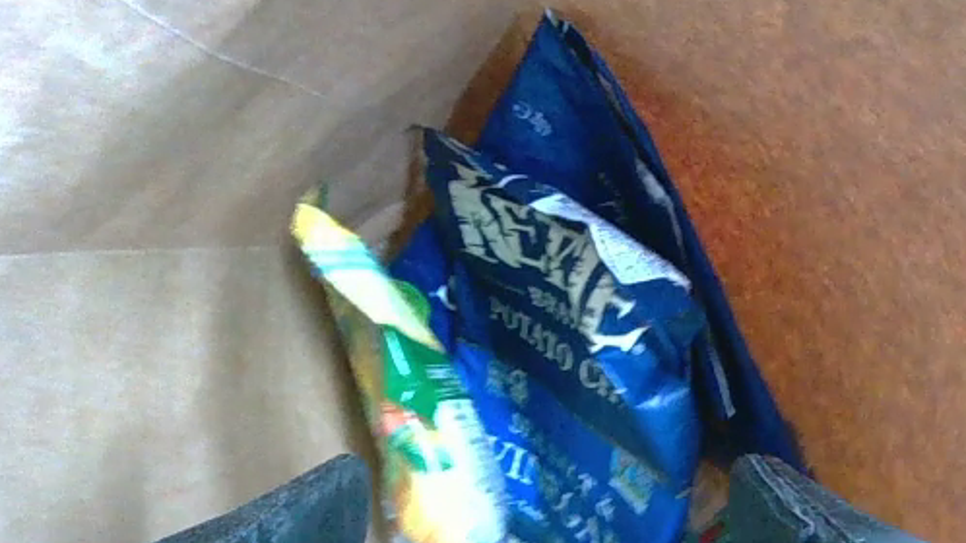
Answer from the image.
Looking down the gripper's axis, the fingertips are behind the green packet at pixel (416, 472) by seventy-three millimetres.
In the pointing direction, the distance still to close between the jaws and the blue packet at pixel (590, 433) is seventy-seven millimetres.
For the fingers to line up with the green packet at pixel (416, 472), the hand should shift fifty-six millimetres to the left.
